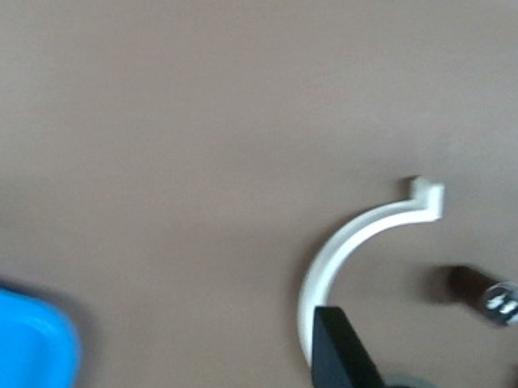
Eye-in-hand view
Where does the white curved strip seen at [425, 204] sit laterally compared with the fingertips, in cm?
Just about 17.9 cm right.
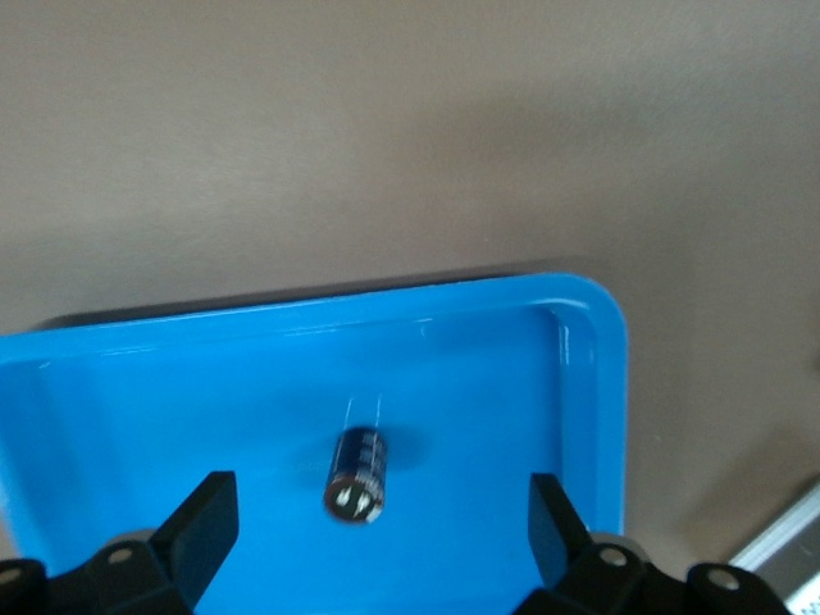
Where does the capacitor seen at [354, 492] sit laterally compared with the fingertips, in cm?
Just about 1.8 cm left.
